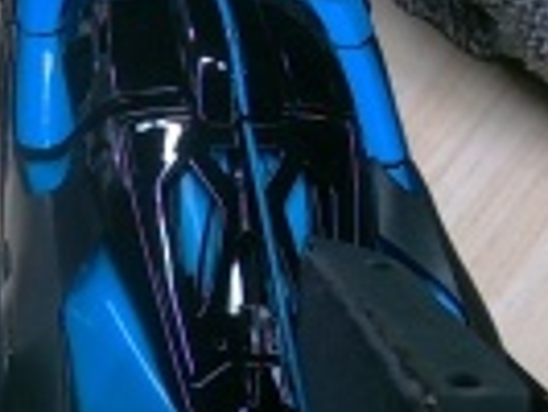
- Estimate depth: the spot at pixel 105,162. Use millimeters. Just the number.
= 106
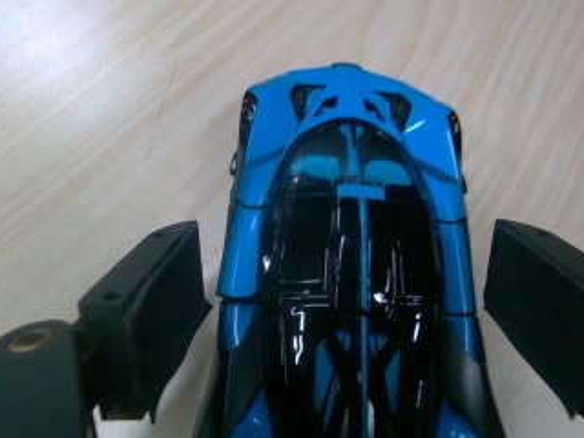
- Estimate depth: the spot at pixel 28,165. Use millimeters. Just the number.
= 132
